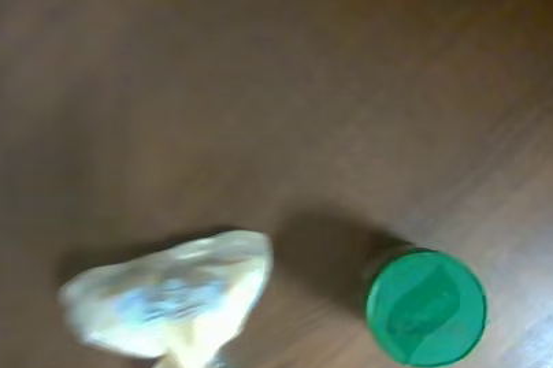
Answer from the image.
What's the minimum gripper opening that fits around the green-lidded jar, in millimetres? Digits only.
64

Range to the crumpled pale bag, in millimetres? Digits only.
263

